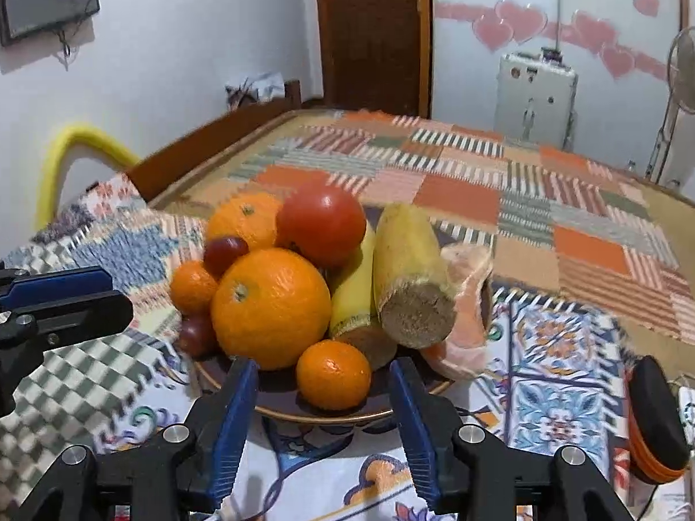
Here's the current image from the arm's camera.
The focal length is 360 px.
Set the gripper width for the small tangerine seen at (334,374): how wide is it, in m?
0.034 meters
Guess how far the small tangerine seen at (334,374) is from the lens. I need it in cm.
15.0 centimeters
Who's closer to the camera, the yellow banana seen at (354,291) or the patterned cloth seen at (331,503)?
The patterned cloth
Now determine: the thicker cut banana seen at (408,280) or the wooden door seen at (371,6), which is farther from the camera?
The wooden door
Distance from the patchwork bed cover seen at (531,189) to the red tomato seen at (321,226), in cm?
78.3 centimeters
